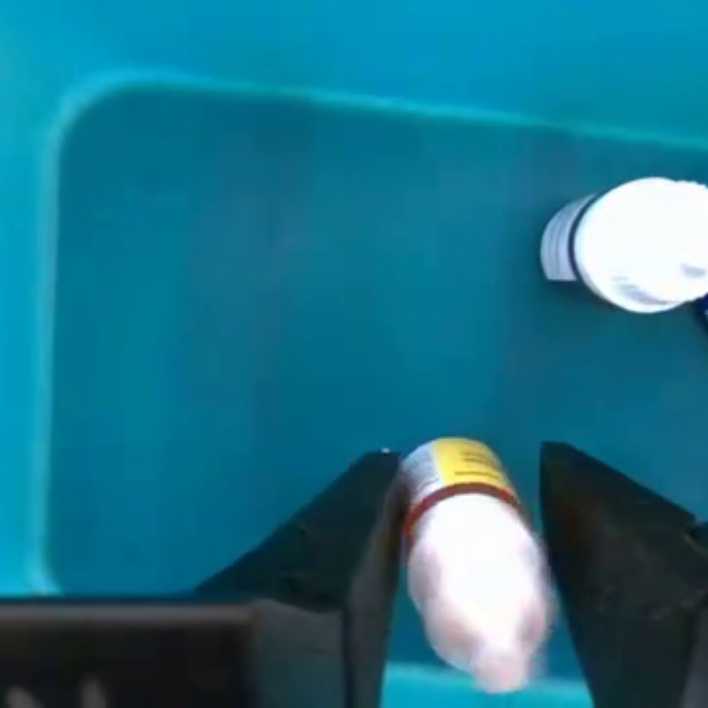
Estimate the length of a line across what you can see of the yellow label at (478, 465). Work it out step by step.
Actual size ≈ 1.2 cm
Opposite edges: (433, 458), (505, 470)
Size in the image = sqrt((505 - 433)^2 + (470 - 458)^2) = 73 px
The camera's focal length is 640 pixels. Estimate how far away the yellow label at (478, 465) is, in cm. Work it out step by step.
Distance = focal length * actual size / size in the image = 640 * 1.2 / 73 = 10.5 cm
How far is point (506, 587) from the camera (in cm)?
7.5
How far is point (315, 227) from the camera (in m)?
0.12
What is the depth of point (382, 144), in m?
0.11
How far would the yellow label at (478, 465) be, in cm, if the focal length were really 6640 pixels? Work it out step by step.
Distance = focal length * actual size / size in the image = 6640 * 1.2 / 73 = 109.2 cm
